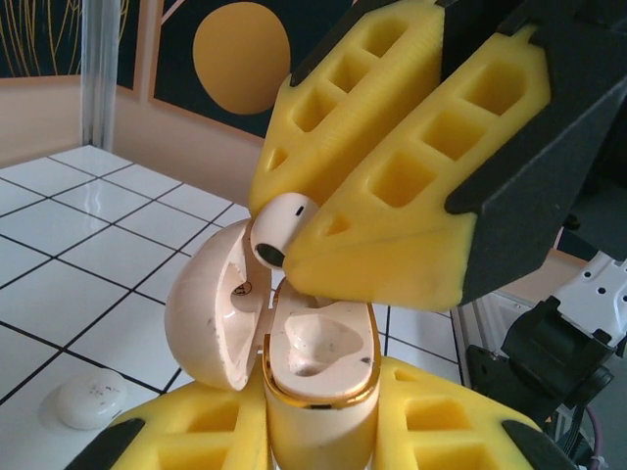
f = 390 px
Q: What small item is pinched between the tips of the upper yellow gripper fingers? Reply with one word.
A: Earbud
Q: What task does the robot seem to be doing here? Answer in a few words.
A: Handling a wireless earbud and its case
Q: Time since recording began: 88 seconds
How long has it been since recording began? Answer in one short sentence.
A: It has been 88 seconds since recording began.
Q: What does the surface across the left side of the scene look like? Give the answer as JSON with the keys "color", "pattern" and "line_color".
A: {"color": "white", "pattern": "square tiles", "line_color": "black"}
Q: distance between the white tiled floor at column 59, row 294 and the charging case at column 318, row 377? No need to be exact. Don't use digits.
A: four hundred twenty-four millimetres
